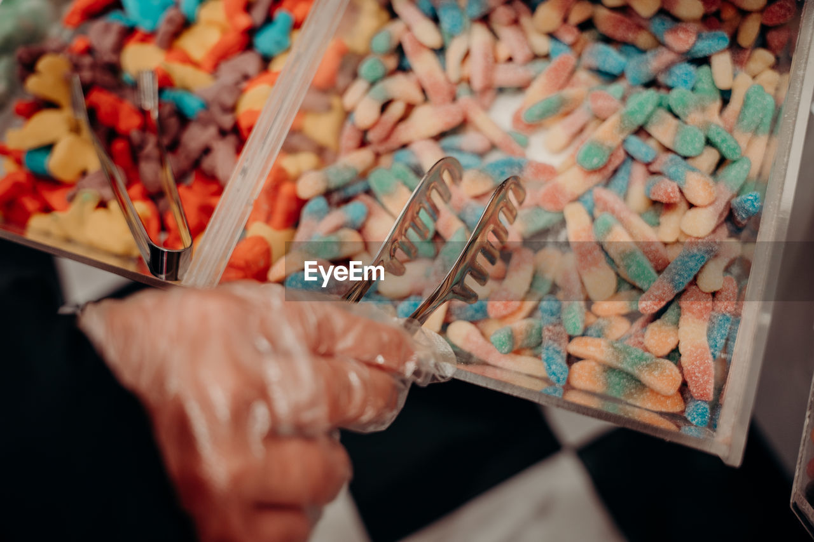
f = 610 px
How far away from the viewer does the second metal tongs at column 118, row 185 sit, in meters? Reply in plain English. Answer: Measured from the camera, the second metal tongs at column 118, row 185 is 0.381 m away.
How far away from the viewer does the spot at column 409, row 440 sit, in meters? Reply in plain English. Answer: Measured from the camera, the spot at column 409, row 440 is 0.423 m away.
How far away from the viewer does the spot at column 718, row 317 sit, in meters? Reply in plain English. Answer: Measured from the camera, the spot at column 718, row 317 is 0.336 m away.
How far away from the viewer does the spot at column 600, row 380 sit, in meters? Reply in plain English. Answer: Measured from the camera, the spot at column 600, row 380 is 0.336 m away.
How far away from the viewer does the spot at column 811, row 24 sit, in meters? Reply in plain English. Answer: Measured from the camera, the spot at column 811, row 24 is 0.367 m away.
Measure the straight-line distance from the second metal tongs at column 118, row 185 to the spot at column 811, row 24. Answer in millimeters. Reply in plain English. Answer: Measured point to point, the second metal tongs at column 118, row 185 and the spot at column 811, row 24 are 432 mm apart.
